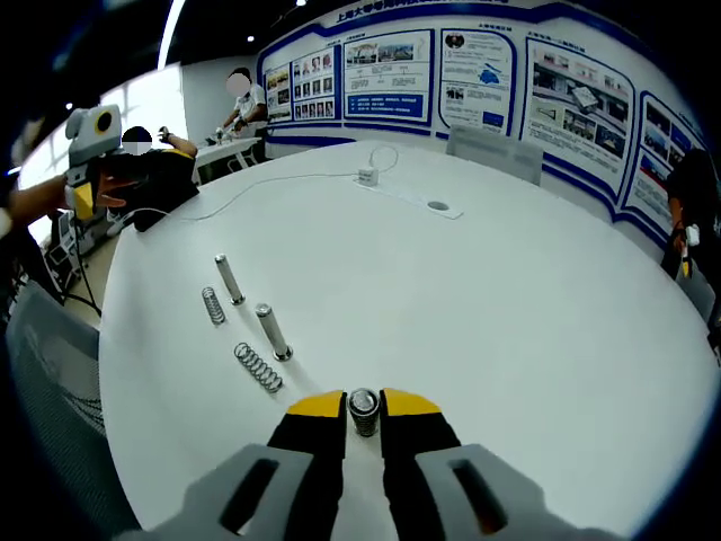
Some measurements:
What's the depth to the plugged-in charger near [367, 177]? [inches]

18.5

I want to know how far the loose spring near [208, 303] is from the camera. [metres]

0.217

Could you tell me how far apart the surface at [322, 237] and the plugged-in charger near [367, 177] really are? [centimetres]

22.1

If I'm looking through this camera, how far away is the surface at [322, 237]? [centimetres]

32.7

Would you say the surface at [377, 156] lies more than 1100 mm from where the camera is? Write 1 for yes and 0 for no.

0

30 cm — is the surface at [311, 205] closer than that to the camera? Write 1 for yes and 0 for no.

0

